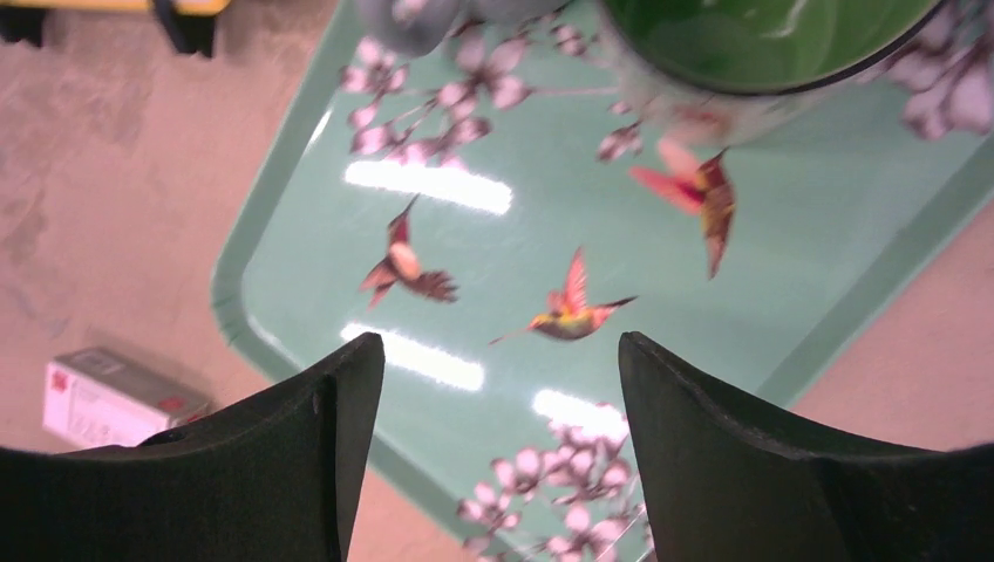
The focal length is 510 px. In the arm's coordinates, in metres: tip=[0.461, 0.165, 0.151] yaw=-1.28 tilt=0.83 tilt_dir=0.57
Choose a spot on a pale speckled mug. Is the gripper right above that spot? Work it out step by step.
Pale speckled mug: at (408, 35)
Spot straight below the gripper: (575, 293)
Offset right in the image: about -0.068 m
Offset up in the image: about 0.122 m
Image right, in the arm's axes = (cos(yaw), sin(yaw)) = (cos(-1.28), sin(-1.28)) = (0.287, -0.958)
Image up, in the arm's axes = (-sin(yaw), cos(yaw)) = (0.958, 0.287)
Move = offset right * image right + offset up * image up = -0.068 * (0.287, -0.958) + 0.122 * (0.958, 0.287) = (0.097, 0.100) m
New position = tip + move = (0.461, 0.165) + (0.097, 0.100) = (0.558, 0.265) m
Distance to move = sqrt(0.097^2 + 0.100^2) = 0.139 m
Lined up (within 0.02 m)? 0.139 >= 0.02, so no
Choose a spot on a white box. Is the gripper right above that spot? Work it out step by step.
White box: at (115, 403)
Spot straight below the gripper: (575, 293)
Offset right in the image: about -0.304 m
Offset up in the image: about -0.080 m
Image right, in the arm's axes = (cos(yaw), sin(yaw)) = (cos(-1.28), sin(-1.28)) = (0.287, -0.958)
Image up, in the arm's axes = (-sin(yaw), cos(yaw)) = (0.958, 0.287)
Move = offset right * image right + offset up * image up = -0.304 * (0.287, -0.958) + (-0.080) * (0.958, 0.287) = (-0.164, 0.268) m
New position = tip + move = (0.461, 0.165) + (-0.164, 0.268) = (0.297, 0.433) m
Distance to move = sqrt((-0.164)^2 + 0.268^2) = 0.314 m
Lined up (within 0.02 m)? 0.314 >= 0.02, so no
